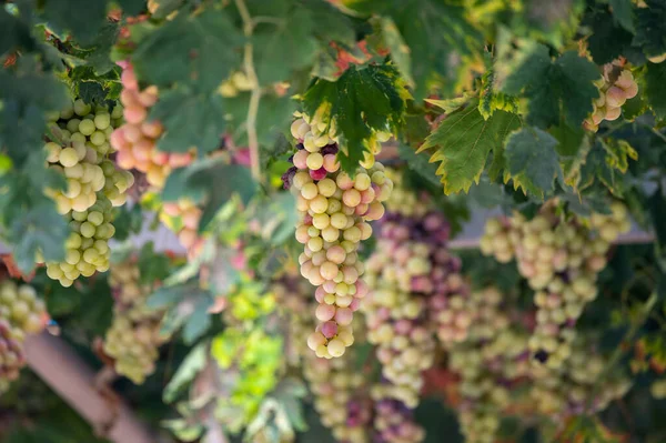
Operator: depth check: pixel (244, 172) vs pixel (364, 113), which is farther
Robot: pixel (364, 113)
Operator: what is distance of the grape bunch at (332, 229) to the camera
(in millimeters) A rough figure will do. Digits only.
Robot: 1201
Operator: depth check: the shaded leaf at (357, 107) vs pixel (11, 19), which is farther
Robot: shaded leaf at (357, 107)
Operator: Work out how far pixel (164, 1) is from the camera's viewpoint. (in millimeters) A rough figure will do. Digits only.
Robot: 1059
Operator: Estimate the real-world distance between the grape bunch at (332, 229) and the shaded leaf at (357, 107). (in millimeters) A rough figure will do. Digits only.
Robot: 126
